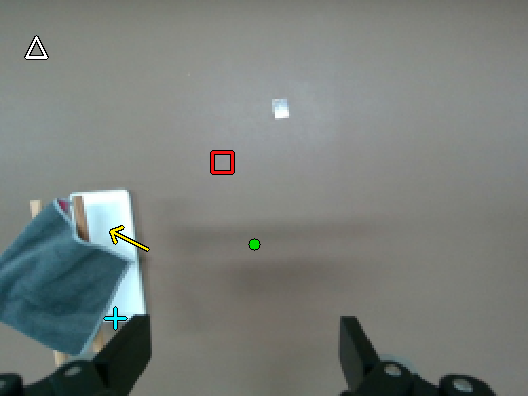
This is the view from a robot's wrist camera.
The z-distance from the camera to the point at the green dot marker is 56.2 cm.
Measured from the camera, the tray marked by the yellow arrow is 56.5 cm away.
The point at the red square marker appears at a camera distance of 54.6 cm.
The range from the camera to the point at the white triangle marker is 53.5 cm.
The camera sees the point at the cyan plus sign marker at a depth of 58.5 cm.
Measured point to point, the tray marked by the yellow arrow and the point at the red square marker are 23.3 cm apart.
